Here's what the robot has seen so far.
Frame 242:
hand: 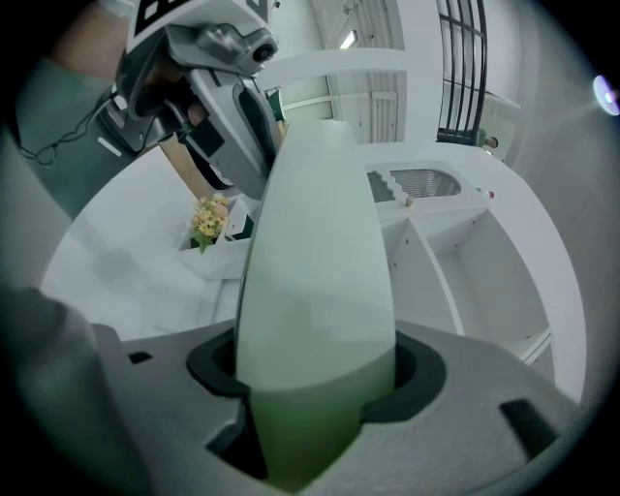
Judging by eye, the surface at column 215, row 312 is 53.4 centimeters from the camera.
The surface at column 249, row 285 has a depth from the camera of 6.1 centimeters.
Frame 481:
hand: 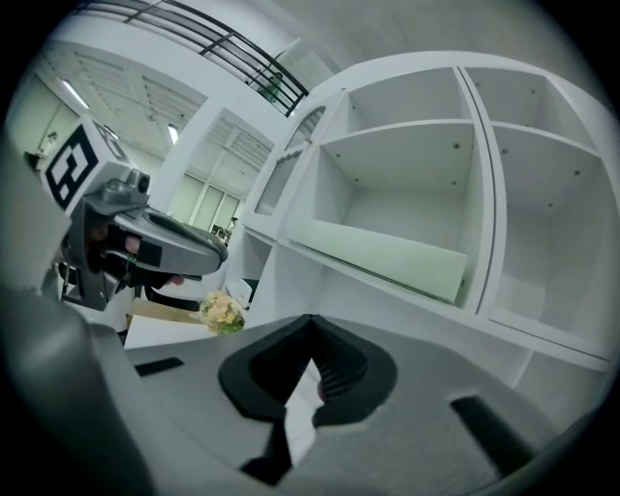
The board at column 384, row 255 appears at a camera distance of 18.5 centimeters.
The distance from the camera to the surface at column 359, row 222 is 51.0 centimeters.
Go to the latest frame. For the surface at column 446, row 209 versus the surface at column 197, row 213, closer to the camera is the surface at column 446, row 209.
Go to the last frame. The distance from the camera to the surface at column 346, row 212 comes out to 55.4 centimeters.
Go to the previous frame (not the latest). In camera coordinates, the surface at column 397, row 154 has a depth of 105.0 centimeters.
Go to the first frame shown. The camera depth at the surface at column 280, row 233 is 7.1 centimeters.
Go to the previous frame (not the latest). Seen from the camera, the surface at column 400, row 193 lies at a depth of 37.1 centimeters.
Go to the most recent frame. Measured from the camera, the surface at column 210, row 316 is 35.2 centimeters away.
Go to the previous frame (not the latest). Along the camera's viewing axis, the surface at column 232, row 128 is 6.5 centimeters out.
